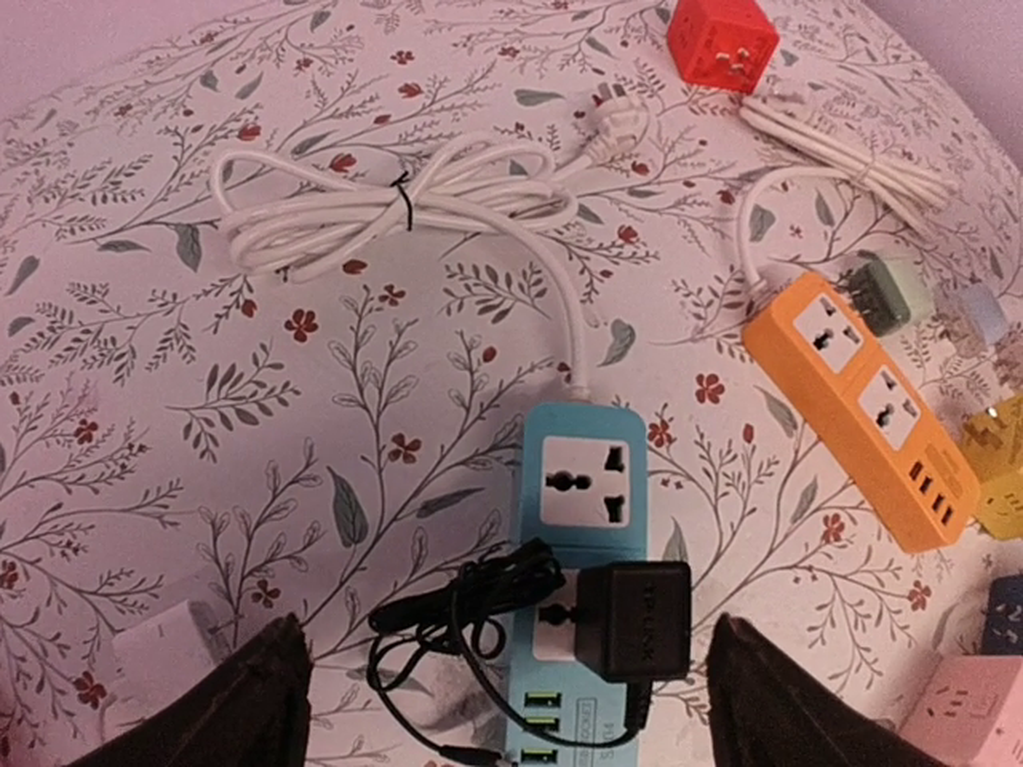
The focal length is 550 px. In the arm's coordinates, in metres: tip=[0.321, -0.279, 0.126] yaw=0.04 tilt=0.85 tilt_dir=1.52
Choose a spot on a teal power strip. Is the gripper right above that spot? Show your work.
Teal power strip: pixel (592, 520)
Where the gripper would land: (486, 629)
Offset right in the image ~ 0.040 m
Offset up in the image ~ 0.038 m
Image right, in the arm's axes = (cos(yaw), sin(yaw)) = (cos(0.04), sin(0.04)) = (0.999, 0.040)
Image up, in the arm's axes = (-sin(yaw), cos(yaw)) = (-0.040, 0.999)
Move = offset right * image right + offset up * image up = 0.040 * (0.999, 0.040) + 0.038 * (-0.040, 0.999) = (0.038, 0.040) m
New position = tip + move = (0.321, -0.279) + (0.038, 0.040) = (0.359, -0.239) m
Length of the move = sqrt(0.038**2 + 0.040**2) = 0.055 m
Lined up (within 0.02 m)? 0.055 >= 0.02, so no
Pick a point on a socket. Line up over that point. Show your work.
Socket: pixel (851, 392)
Where the gripper would land: (486, 629)
Offset right in the image ~ 0.172 m
Offset up in the image ~ 0.091 m
Image right, in the arm's axes = (cos(yaw), sin(yaw)) = (cos(0.04), sin(0.04)) = (0.999, 0.040)
Image up, in the arm's axes = (-sin(yaw), cos(yaw)) = (-0.040, 0.999)
Move = offset right * image right + offset up * image up = 0.172 * (0.999, 0.040) + 0.091 * (-0.040, 0.999) = (0.168, 0.098) m
New position = tip + move = (0.321, -0.279) + (0.168, 0.098) = (0.489, -0.181) m
Length of the move = sqrt(0.168**2 + 0.098**2) = 0.194 m
Already lined up (within 0.02 m)? 0.194 >= 0.02, so no
